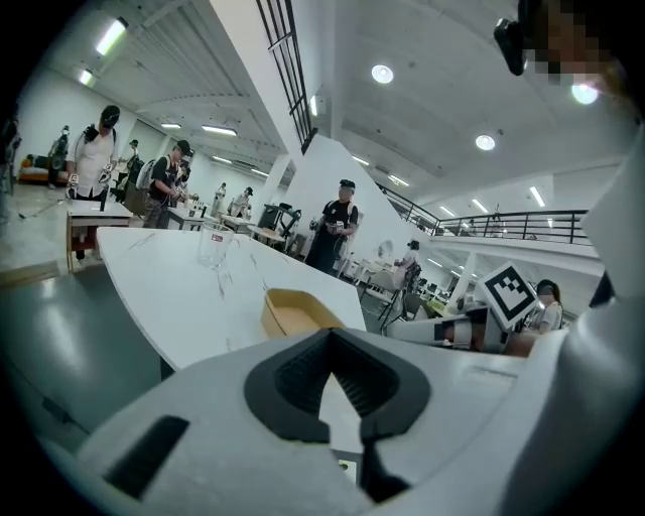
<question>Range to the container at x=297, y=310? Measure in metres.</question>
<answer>The camera is 0.32 m from the container at x=297, y=310.</answer>
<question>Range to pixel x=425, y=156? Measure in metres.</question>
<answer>The camera is 4.86 m from pixel x=425, y=156.</answer>
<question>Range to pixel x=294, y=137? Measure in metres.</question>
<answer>The camera is 2.99 m from pixel x=294, y=137.</answer>
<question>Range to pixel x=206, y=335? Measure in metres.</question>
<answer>The camera is 0.16 m from pixel x=206, y=335.</answer>
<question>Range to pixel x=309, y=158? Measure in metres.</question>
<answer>The camera is 4.04 m from pixel x=309, y=158.</answer>
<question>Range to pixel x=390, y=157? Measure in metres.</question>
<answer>The camera is 5.71 m from pixel x=390, y=157.</answer>
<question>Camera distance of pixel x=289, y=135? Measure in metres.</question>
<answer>It's 2.76 m away.</answer>
